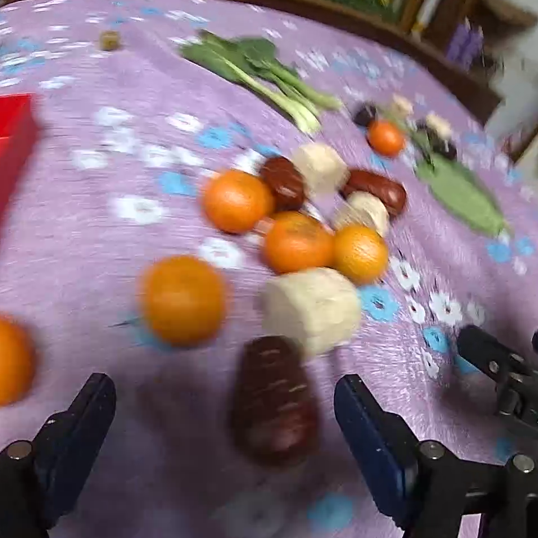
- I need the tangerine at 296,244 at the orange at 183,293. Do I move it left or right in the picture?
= left
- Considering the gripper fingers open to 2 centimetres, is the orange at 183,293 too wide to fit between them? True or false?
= true
